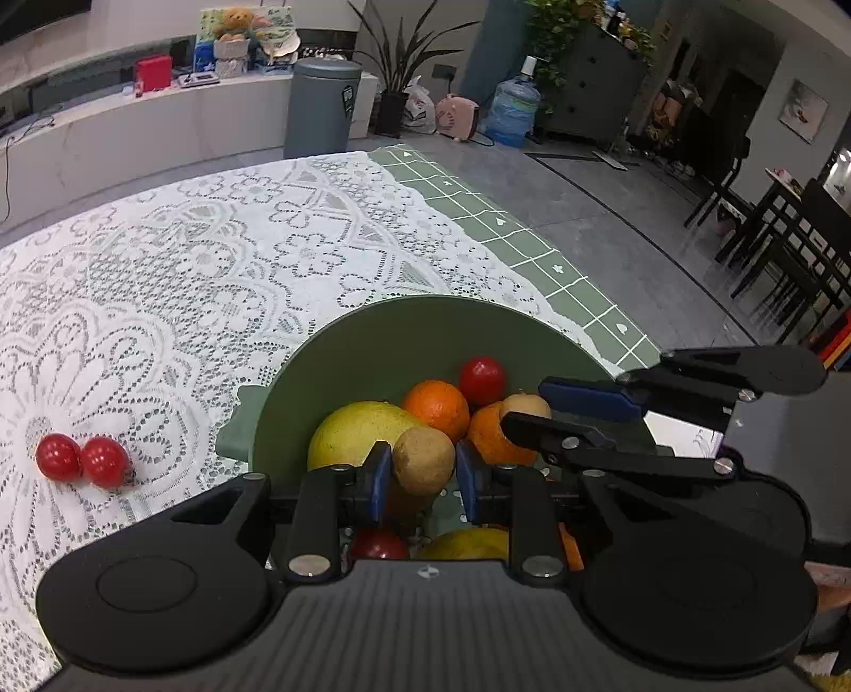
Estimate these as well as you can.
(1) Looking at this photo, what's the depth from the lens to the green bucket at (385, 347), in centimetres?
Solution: The green bucket at (385, 347) sits about 21.2 centimetres away.
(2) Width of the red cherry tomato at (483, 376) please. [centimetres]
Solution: About 2.8 centimetres, judging by the image.
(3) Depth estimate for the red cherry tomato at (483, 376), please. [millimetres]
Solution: Somewhere near 228 millimetres.
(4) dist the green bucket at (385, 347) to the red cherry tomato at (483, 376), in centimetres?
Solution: approx 5.9 centimetres
